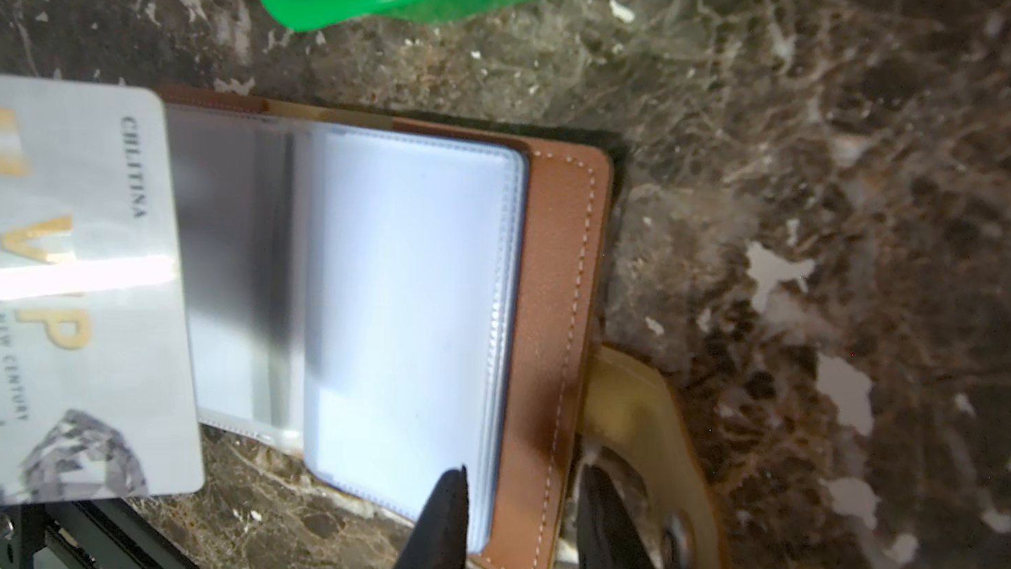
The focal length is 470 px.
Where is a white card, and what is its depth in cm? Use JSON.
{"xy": [14, 173], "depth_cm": 8.3}
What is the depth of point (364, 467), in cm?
12.9
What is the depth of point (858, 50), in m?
0.082
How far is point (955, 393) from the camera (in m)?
0.082
